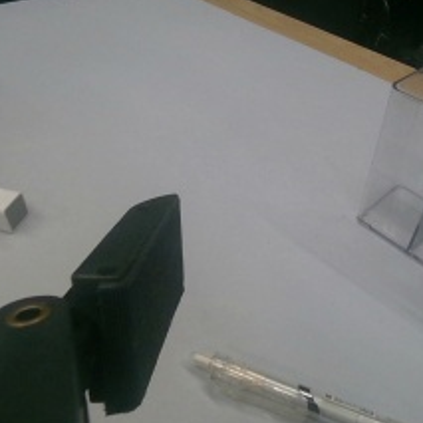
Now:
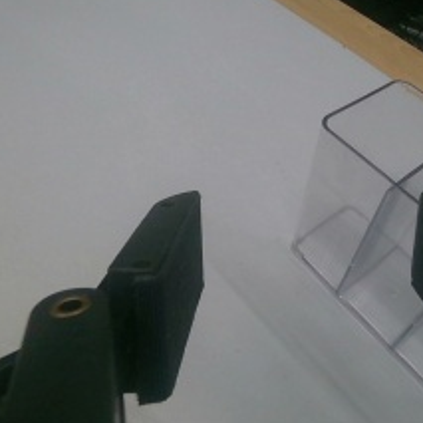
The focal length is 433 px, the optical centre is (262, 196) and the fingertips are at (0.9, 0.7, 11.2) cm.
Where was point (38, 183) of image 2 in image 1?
[121, 186]
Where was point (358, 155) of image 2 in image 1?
out of view
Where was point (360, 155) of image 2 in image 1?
out of view
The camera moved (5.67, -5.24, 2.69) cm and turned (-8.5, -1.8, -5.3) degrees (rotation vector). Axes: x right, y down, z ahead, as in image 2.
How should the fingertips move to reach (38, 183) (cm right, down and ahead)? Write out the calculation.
In image 1: (121, 186)
Lens distortion: small
With the camera's turn undone = (121, 186) rotated by (8.5, 1.8, 5.3) degrees = (138, 109)
Parallax in x = 138 − 38 = 100 px
Pixels from centre = 138 − 262 = -124 px
Depth = (focal length × move right − pixels from centre × move ahead) ÷ parallax = (433 × 5.67 − (-124) × 2.69) ÷ 100 = (2455.11 − (-333.56)) ÷ 100 = 2788.67 ÷ 100 = 27.9 cm
Right of the camera = (x − centre x) × depth ÷ focal length = (38 − 262) × 27.9 ÷ 433 = -14.4 cm
Down from the camera = (y − centre y) × depth ÷ focal length = (183 − 196) × 27.9 ÷ 433 = -0.8 cm
Offset = (right, down, depth) − fingertips = (-14.4, -0.8, 27.9) − (0.9, 0.7, 11.2) = (-15.3, -1.5, 16.7) cm
Is that point where the fingertips would close? no
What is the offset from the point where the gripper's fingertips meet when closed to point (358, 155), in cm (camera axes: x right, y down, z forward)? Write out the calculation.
In image 1: out of view, so can't triangulate
Depth by eye ≈ 17.9 cm
Right of the camera = (x − centre x) × depth ÷ focal length = (358 − 262) × 17.9 ÷ 433 = 4.0 cm
Down from the camera = (y − centre y) × depth ÷ focal length = (155 − 196) × 17.9 ÷ 433 = -1.7 cm
Offset = (right, down, depth) − fingertips = (4.0, -1.7, 17.9) − (0.9, 0.7, 11.2) = (3.1, -2.4, 6.7) cm
Is that point where the fingertips would close? no
